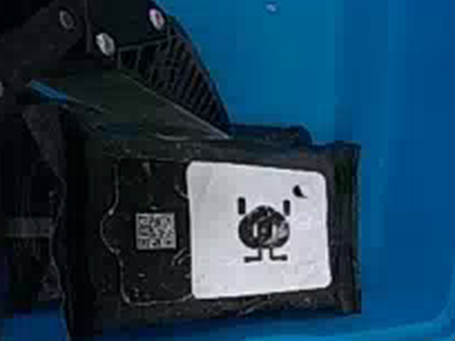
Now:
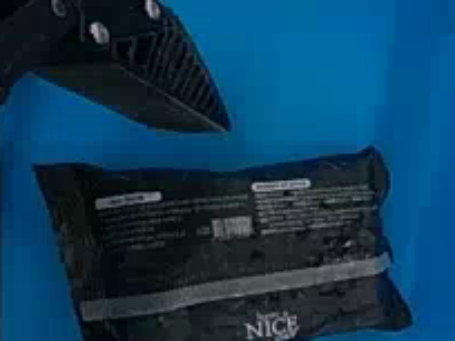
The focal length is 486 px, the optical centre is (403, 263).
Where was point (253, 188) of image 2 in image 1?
moved
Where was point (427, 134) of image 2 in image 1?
out of view
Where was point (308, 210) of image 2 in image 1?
moved
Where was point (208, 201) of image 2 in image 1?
moved
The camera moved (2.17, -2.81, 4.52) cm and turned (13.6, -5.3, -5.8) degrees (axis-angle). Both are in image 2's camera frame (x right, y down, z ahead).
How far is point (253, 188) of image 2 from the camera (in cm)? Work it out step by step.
Match in image 1: it moved, so can't triangulate
Depth ≈ 20.2 cm
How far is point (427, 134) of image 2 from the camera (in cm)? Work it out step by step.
Match in image 1: out of view, so can't triangulate
Depth ≈ 27.0 cm
